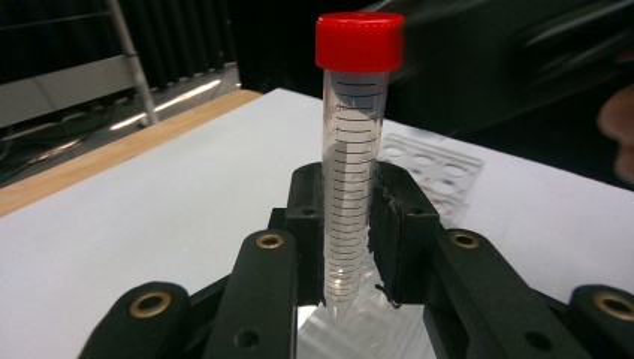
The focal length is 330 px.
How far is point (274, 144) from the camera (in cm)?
40.4
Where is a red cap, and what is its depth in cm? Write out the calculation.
Position in the image: (359, 36)
Endpoints: (316, 42), (402, 42)
Size in pixels = 402 - 316 = 86 px
Actual size ≈ 1.8 cm
Depth = focal length * actual size / size in pixels = 330 * 1.8 / 86 = 6.9 cm
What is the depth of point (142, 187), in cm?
34.0
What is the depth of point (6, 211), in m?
0.343
